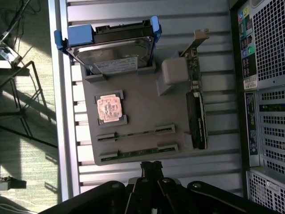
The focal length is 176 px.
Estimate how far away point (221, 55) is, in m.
0.351
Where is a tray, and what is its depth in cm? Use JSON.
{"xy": [147, 112], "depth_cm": 33.8}
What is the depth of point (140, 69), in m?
0.305
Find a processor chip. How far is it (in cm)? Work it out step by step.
Position in the image: (109, 108)
Endpoints: (107, 95), (111, 121)
Size in the image = sqrt((111 - 107)^2 + (121 - 95)^2) = 26 px
Real size ≈ 4.9 cm
Depth = focal length * real size / size in the image = 176 * 4.9 / 26 = 33.2 cm
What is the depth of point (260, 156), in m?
0.329
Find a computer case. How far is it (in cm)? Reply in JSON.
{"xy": [265, 89], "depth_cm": 29.3}
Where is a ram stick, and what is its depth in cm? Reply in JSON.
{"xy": [136, 133], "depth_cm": 33.5}
